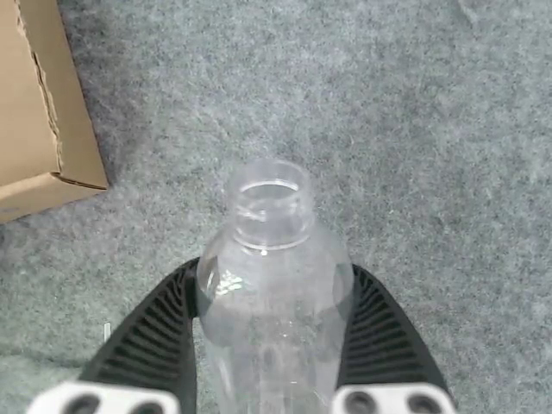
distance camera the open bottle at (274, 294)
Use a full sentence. The image puts the open bottle at (274, 294) at a depth of 116 mm.
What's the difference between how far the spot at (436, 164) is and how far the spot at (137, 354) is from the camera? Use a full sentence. The spot at (436, 164) is farther from the camera than the spot at (137, 354) by 131 mm.
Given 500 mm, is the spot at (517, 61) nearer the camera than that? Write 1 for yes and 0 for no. 1
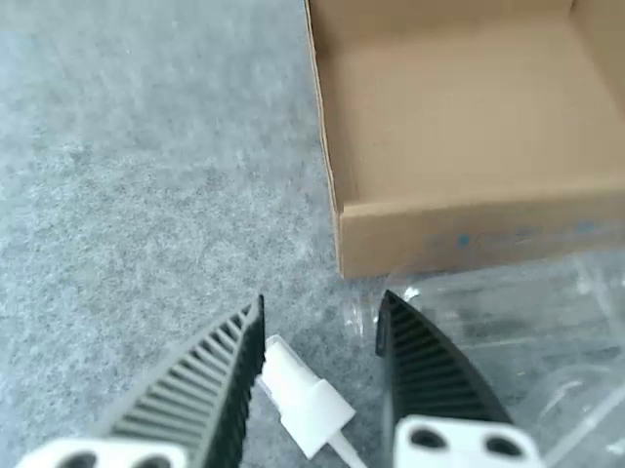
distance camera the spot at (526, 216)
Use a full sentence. The image puts the spot at (526, 216) at a depth of 150 mm.
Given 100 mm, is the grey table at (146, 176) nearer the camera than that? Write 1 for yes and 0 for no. 0
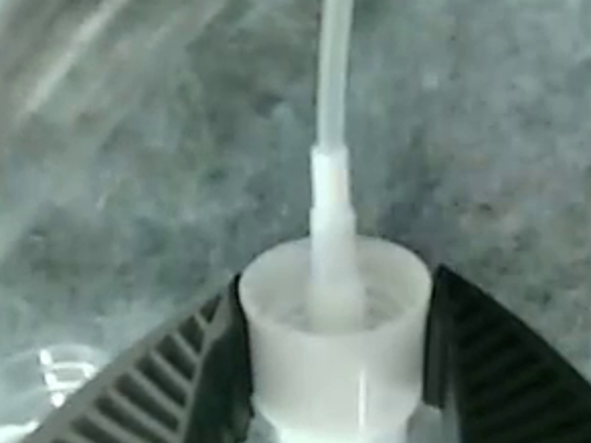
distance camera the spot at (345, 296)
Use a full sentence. The image puts the spot at (345, 296) at a depth of 115 mm.
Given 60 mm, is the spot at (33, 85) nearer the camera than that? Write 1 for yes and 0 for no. 0
